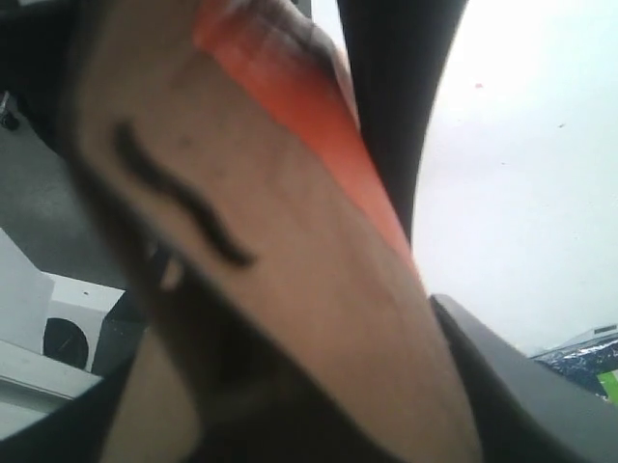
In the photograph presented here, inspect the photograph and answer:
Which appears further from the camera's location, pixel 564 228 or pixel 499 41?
pixel 499 41

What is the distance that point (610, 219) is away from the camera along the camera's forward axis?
355mm

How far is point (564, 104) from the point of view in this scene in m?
0.426

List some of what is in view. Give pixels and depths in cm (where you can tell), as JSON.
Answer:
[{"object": "pouch", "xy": [291, 290]}, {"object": "spaghetti packet", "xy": [589, 352], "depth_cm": 30.7}]

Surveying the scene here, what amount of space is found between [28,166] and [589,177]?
1.448 metres

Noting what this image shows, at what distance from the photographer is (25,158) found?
1.409m

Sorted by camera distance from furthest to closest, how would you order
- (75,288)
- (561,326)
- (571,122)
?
(75,288) → (571,122) → (561,326)

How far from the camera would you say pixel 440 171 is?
0.419 metres

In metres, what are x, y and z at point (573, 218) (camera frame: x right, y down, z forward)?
(0.201, 0.006, 0.363)

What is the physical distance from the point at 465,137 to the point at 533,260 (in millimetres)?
134

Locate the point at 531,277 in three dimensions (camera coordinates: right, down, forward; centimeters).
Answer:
(16.1, 4.8, 34.6)

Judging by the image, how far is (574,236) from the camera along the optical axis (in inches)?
13.97

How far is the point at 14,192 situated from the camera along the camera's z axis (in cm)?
137.1

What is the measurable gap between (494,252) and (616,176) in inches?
4.51

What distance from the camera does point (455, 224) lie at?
38.6 centimetres

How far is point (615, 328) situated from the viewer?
312 millimetres

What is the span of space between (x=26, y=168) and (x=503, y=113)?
137.8 centimetres

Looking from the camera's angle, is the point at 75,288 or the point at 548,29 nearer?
the point at 548,29
